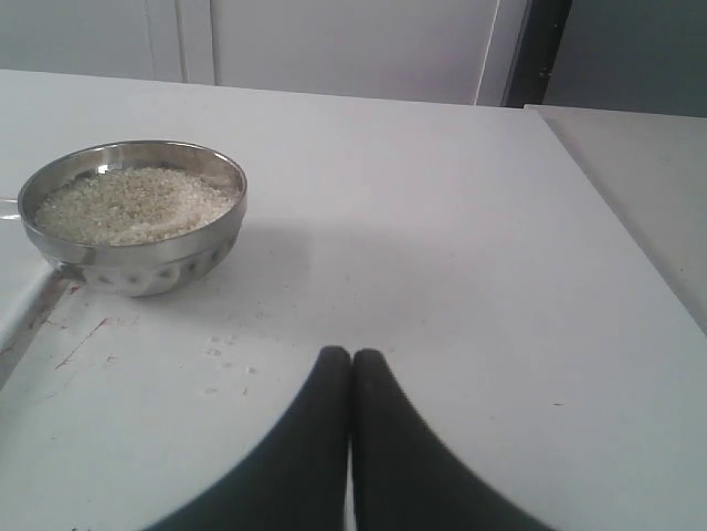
Question: Any steel bowl in view?
Answer: yep

Question: Estimate the true distance between the spot at pixel (635, 382) and the spot at pixel (391, 38). Report lengths in m. Reply in plain English.
Answer: Somewhere around 0.891 meters.

Question: Distance from the spot at pixel (27, 21) to the spot at pixel (109, 512)? Report lengths in m. Reply in plain English.
Answer: About 1.078 meters apart.

